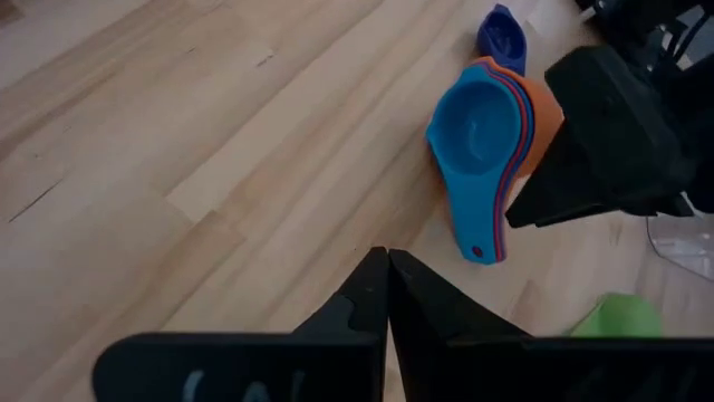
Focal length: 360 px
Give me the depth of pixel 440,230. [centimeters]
Depth: 28.4 cm.
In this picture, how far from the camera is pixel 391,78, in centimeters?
Its depth is about 29.6 cm.
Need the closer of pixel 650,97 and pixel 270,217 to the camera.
The nearer one is pixel 650,97.
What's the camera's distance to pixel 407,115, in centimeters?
29.5 cm, roughly.
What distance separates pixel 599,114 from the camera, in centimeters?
About 12.2 cm.
